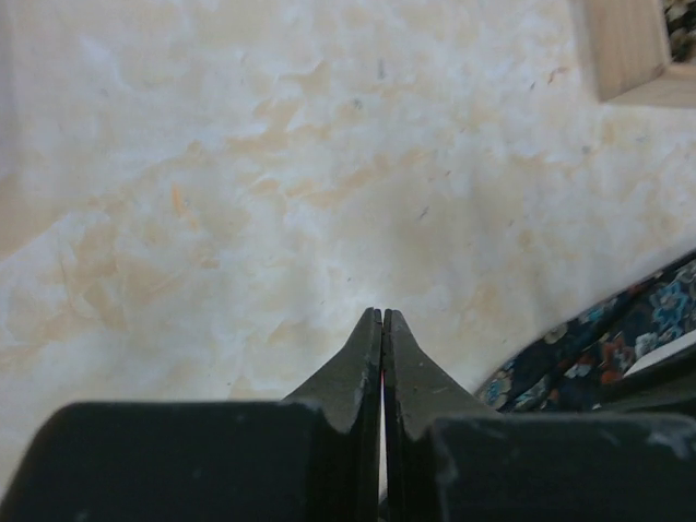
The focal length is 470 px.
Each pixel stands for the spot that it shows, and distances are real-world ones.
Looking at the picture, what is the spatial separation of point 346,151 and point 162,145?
8.8 cm

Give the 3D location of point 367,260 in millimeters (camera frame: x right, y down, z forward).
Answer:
(11, 0, 244)

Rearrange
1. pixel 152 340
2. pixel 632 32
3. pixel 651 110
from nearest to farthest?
1. pixel 152 340
2. pixel 632 32
3. pixel 651 110

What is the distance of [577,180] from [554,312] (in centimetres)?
9.1

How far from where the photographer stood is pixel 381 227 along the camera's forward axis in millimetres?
249

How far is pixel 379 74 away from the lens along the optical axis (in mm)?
257

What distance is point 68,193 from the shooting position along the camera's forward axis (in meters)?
0.201

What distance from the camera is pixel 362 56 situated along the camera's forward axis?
25.5 cm

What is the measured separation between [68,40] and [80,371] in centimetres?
13.8

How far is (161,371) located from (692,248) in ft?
1.217

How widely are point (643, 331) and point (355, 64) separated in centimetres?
24.8

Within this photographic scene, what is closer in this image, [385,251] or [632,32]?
[385,251]

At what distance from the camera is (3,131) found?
19.5 cm

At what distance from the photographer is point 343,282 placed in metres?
0.239

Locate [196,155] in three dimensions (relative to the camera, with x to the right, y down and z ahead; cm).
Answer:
(-6.9, -4.8, 22.0)

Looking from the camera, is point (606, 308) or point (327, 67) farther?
point (606, 308)

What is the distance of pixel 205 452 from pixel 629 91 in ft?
1.150

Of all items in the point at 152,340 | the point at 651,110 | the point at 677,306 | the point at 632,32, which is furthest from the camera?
the point at 651,110

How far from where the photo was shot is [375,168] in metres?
0.251

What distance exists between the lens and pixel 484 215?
27.3 cm

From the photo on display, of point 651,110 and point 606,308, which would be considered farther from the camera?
point 651,110

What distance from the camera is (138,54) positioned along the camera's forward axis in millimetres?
215

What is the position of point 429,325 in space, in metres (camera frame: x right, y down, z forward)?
(0.045, 0.035, 0.253)
